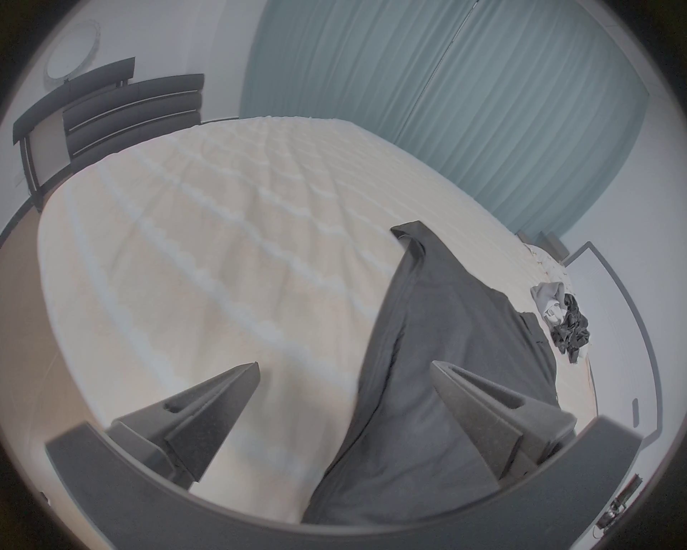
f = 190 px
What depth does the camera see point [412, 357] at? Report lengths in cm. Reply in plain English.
The range from the camera to point [412, 357] is 17.5 centimetres.
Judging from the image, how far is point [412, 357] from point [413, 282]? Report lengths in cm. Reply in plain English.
Straight-line distance, point [412, 357] to point [413, 282]: 10.6 centimetres.
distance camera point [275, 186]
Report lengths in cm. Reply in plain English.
The camera is separated from point [275, 186] by 26.1 centimetres.
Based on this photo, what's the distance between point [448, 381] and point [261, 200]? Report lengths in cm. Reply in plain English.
Straight-line distance, point [448, 381] to point [261, 200]: 27.0 centimetres.
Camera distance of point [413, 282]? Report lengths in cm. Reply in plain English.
From where the picture was taken, point [413, 282] is about 24.6 centimetres away.
